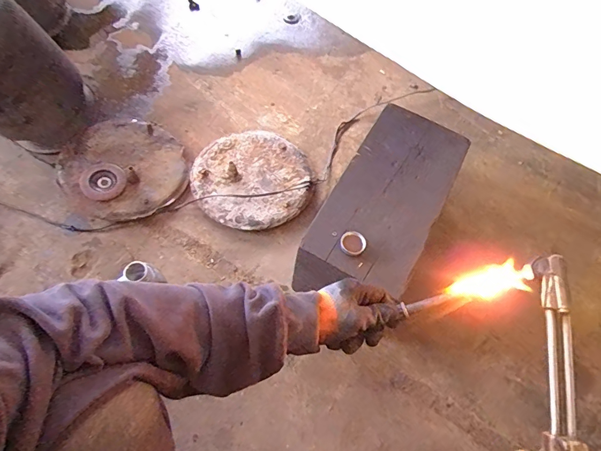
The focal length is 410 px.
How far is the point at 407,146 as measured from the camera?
2.774 ft

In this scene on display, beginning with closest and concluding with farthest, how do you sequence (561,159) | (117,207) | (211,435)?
1. (211,435)
2. (117,207)
3. (561,159)

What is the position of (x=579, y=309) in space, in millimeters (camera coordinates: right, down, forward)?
(632, 190, 918)

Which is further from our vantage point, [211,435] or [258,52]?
[258,52]

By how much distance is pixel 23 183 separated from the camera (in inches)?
39.80

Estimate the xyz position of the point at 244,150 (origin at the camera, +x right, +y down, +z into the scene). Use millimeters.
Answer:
(-145, -195, 1052)

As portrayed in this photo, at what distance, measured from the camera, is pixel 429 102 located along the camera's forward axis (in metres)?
1.240

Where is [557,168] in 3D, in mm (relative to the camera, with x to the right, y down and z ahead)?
(720, -158, 1135)

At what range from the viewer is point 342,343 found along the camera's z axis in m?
0.519

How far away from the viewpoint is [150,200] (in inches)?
38.04

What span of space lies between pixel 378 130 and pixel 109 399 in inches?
27.47

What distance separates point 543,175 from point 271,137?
2.487 feet

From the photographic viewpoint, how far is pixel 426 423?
777 millimetres

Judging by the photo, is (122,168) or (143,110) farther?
(143,110)

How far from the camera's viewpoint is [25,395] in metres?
0.299

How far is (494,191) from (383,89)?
450 millimetres

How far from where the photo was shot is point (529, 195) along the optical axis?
42.87 inches

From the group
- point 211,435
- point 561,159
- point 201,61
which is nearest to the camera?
point 211,435

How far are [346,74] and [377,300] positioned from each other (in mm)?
938

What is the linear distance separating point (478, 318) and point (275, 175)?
1.871ft

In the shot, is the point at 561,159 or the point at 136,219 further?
the point at 561,159

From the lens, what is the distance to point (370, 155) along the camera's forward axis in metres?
0.822

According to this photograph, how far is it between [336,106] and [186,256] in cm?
61.9
